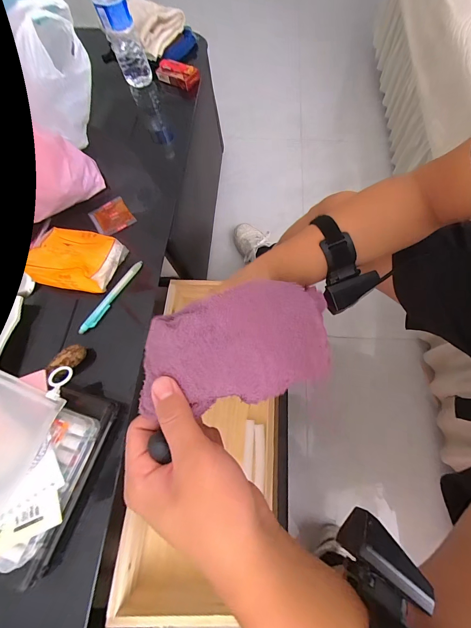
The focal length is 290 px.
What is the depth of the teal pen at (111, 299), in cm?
47.6
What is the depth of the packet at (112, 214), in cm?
54.4
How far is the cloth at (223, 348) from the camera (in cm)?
22.7
